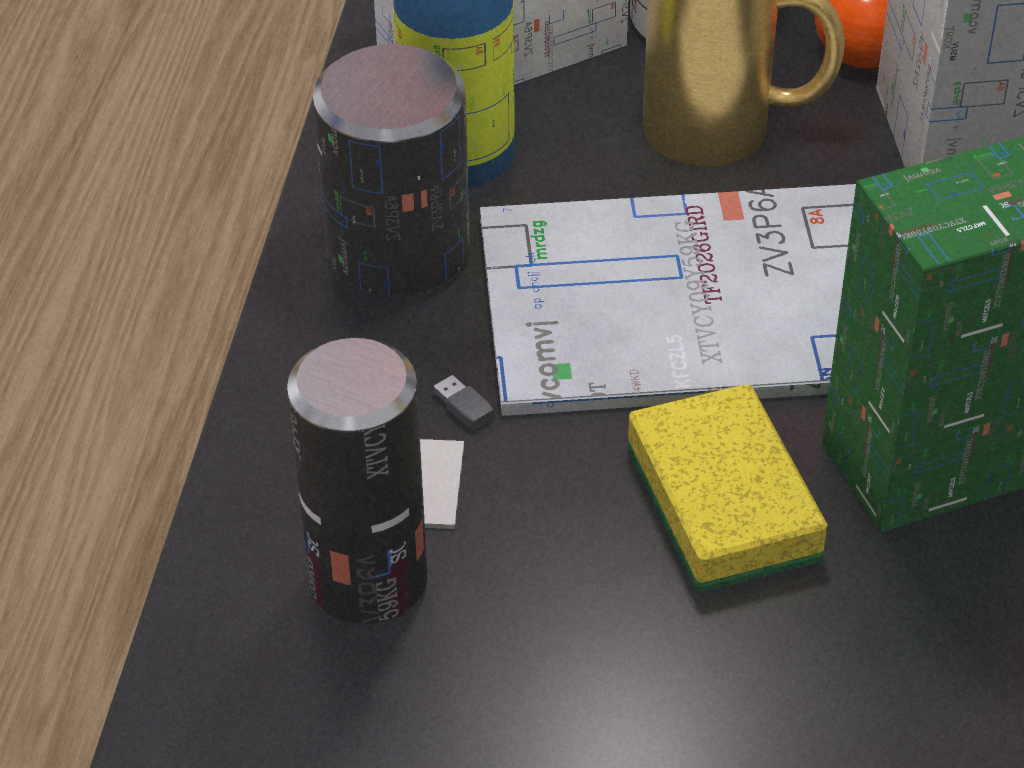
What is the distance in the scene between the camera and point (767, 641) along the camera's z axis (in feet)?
3.272

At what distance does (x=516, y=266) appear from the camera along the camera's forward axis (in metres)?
1.155

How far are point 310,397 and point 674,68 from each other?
35.7 centimetres

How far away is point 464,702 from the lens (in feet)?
3.202

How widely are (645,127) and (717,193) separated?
6.9cm

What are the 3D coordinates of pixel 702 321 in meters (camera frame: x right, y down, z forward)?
(0.095, -0.031, 1.126)

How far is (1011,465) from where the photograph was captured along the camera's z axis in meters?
1.041

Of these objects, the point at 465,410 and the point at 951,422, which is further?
the point at 465,410

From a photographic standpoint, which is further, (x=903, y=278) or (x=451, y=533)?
(x=451, y=533)

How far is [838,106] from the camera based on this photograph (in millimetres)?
1257

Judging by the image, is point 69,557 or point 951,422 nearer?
point 951,422

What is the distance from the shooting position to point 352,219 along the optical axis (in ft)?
3.665

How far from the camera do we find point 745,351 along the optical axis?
1.111m

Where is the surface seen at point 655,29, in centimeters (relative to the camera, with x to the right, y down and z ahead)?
(7.5, -18.5, 118.0)

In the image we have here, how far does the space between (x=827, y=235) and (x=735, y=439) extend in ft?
0.558

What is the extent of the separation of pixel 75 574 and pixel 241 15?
83.0cm

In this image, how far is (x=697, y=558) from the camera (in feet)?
3.287

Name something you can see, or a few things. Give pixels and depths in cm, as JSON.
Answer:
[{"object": "USB stick", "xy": [464, 403], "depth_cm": 108.9}, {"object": "can", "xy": [393, 169], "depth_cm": 108.7}]
